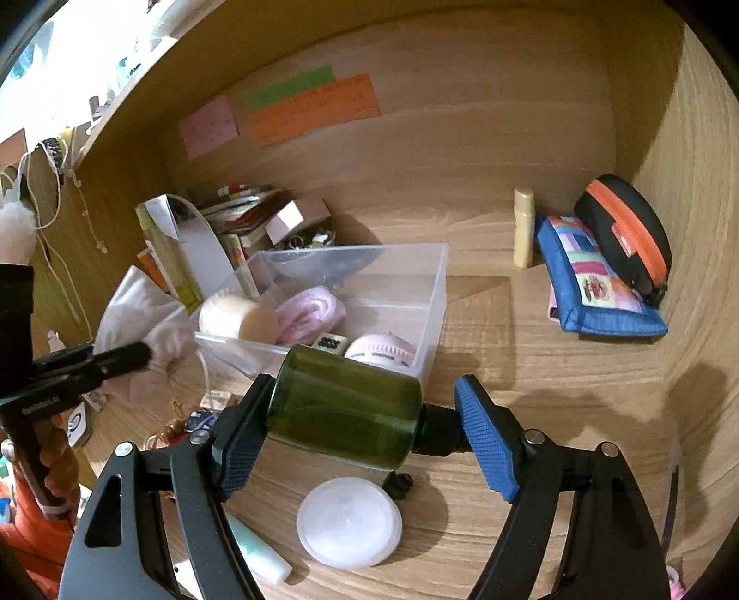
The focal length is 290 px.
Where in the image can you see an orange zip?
[623,235]

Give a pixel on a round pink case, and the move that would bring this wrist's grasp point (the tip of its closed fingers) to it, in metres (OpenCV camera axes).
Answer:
(379, 353), offset (0.009, -0.005, 0.066)

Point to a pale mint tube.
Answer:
(259, 549)

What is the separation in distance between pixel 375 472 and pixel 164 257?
45.1 cm

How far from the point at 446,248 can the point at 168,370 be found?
10.33 inches

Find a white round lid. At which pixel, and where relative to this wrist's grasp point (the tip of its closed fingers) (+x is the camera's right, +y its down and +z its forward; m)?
[349,526], offset (-0.010, 0.094, 0.003)

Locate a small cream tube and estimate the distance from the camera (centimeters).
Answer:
(524, 228), 29.3 centimeters

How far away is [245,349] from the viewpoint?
22.6cm

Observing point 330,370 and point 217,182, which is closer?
point 330,370

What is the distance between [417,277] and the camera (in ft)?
1.008

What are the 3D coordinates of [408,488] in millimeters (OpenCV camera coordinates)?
(30, 122, 163)

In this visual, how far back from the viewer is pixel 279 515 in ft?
0.552

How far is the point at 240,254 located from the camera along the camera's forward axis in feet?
1.291

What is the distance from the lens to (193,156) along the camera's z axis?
0.422 m

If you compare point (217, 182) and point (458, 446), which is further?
point (217, 182)

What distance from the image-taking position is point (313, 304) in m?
0.325

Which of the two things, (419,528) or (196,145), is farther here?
(196,145)

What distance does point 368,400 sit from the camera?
0.094 m

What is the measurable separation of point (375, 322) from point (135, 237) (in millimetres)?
487

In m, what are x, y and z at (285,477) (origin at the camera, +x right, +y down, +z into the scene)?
(-0.065, 0.138, 0.195)

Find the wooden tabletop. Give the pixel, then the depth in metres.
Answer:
(530, 369), 0.219 metres

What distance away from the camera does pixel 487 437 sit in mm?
76

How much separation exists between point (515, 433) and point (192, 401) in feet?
1.104
